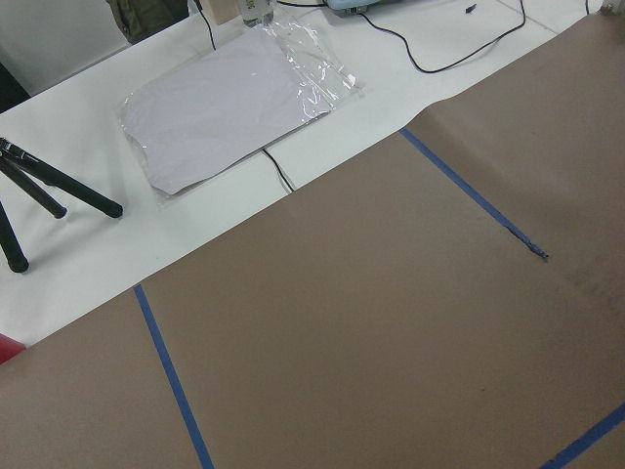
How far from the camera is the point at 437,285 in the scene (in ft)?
1.610

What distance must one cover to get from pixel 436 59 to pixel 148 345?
68.8 centimetres

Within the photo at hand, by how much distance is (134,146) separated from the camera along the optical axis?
0.853m

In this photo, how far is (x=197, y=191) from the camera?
766 millimetres

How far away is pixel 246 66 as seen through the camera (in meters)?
0.907

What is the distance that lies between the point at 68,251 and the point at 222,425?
0.455m

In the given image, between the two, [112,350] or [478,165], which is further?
[478,165]

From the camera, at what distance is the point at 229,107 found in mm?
852

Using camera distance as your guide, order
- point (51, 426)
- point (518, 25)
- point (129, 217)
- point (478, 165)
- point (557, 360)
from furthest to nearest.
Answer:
point (518, 25)
point (129, 217)
point (478, 165)
point (51, 426)
point (557, 360)

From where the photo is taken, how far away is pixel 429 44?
85.9cm

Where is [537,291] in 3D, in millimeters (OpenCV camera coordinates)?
(231, 56, 467)

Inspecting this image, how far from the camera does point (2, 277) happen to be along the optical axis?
73.9cm

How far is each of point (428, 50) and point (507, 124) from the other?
33.4 centimetres

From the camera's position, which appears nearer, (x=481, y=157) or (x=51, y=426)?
(x=51, y=426)

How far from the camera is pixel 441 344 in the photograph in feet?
1.501

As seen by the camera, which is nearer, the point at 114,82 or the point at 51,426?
the point at 51,426

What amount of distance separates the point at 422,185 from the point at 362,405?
0.896 ft

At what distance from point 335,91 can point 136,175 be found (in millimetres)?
390

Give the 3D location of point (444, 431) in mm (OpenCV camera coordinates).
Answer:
(121, 178, 416)

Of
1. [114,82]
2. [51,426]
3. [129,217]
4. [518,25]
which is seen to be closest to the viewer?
[51,426]

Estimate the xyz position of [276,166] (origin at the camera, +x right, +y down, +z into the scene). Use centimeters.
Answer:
(-6.1, -11.9, 76.4)

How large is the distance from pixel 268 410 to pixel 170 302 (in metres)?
0.179

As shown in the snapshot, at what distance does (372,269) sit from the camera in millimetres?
515
